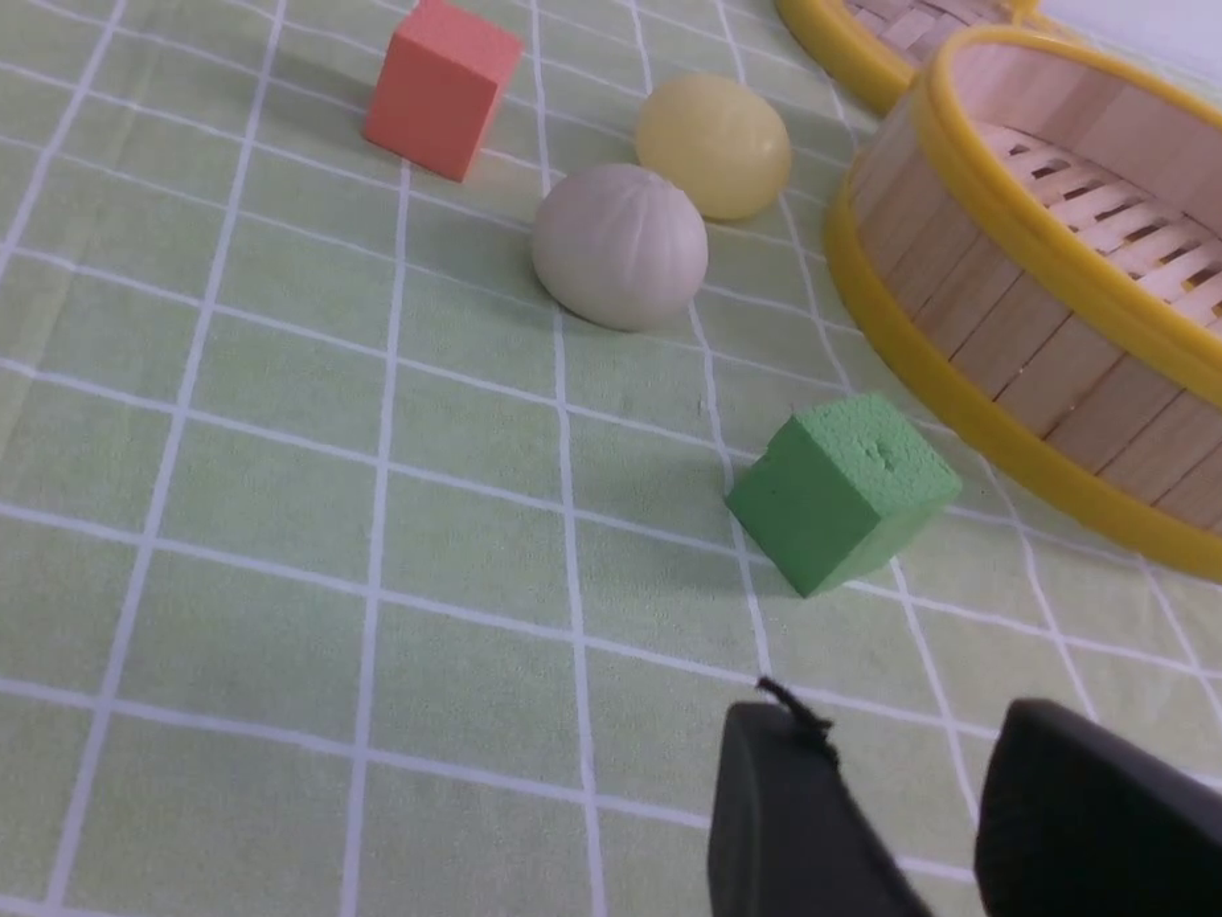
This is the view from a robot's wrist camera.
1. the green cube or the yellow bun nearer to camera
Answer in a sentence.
Of the green cube and the yellow bun, the one in front from the camera's view is the green cube.
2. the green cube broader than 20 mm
Yes
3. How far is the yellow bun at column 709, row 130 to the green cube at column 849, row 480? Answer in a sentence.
The estimated distance from the green cube at column 849, row 480 to the yellow bun at column 709, row 130 is 158 mm.
